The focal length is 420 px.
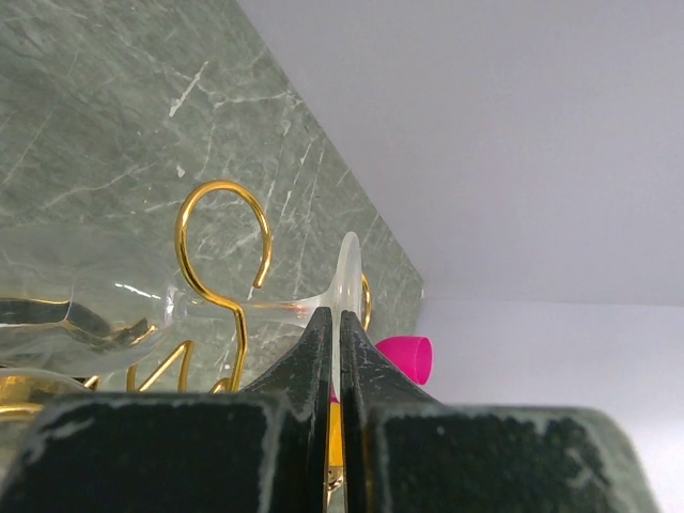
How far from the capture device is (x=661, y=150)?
60.1cm

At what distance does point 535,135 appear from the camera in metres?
0.647

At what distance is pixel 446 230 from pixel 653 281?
1.437ft

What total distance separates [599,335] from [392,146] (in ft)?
2.138

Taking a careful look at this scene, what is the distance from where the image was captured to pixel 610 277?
35.13 inches

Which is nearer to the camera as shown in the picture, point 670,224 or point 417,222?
point 670,224

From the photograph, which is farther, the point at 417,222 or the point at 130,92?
the point at 417,222

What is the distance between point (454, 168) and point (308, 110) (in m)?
0.282

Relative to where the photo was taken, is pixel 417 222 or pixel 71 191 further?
pixel 417 222

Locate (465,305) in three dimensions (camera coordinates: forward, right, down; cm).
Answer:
(114.5, 34.1, 12.6)

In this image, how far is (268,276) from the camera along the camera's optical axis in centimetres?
63.3

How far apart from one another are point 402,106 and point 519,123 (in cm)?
18.3

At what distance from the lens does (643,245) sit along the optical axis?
779mm

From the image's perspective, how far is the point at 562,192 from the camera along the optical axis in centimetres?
73.2

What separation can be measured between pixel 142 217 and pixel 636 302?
102.5 centimetres

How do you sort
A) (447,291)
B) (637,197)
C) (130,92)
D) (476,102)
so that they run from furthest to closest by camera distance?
(447,291), (637,197), (476,102), (130,92)

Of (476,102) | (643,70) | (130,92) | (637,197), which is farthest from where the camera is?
(637,197)

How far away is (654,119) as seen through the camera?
1.853ft

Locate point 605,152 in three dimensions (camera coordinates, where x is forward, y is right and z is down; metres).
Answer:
(0.633, 0.404, -0.163)

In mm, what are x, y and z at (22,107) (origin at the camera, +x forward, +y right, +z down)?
(365, -280, -134)

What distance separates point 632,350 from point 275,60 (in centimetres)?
93.1

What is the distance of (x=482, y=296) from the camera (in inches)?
44.31

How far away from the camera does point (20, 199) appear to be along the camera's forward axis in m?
0.362
